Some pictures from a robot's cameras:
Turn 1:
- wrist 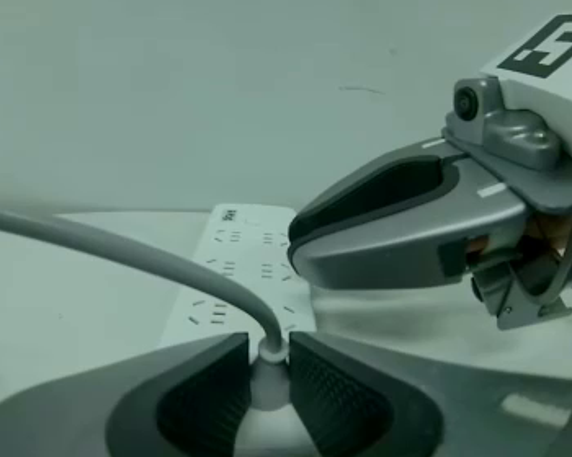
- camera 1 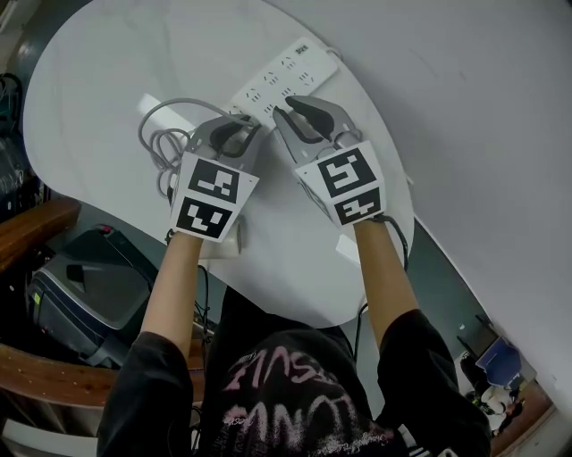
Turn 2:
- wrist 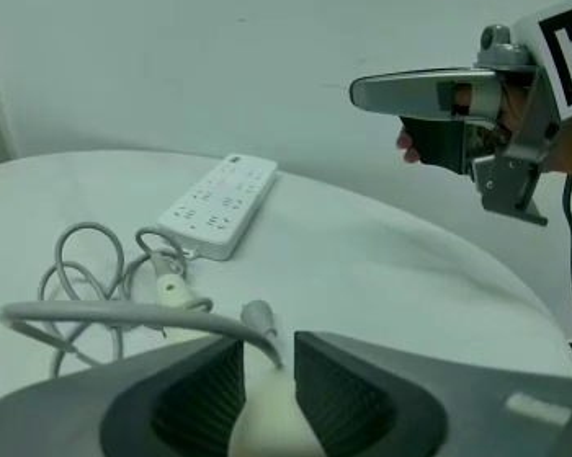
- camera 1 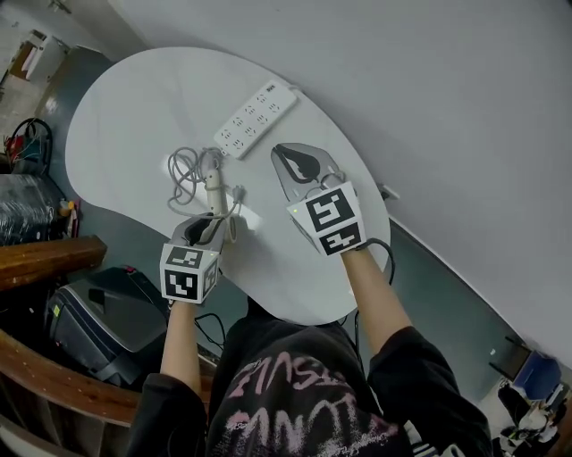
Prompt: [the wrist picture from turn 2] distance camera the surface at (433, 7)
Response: Roughly 27.2 cm

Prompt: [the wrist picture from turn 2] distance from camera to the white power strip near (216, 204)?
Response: Roughly 29.6 cm

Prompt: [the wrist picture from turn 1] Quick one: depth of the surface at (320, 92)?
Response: Roughly 25.1 cm

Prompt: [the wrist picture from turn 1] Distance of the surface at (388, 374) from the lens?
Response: Roughly 6.7 cm

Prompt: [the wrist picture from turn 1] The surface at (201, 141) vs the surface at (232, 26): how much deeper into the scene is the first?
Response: Roughly 5.9 cm

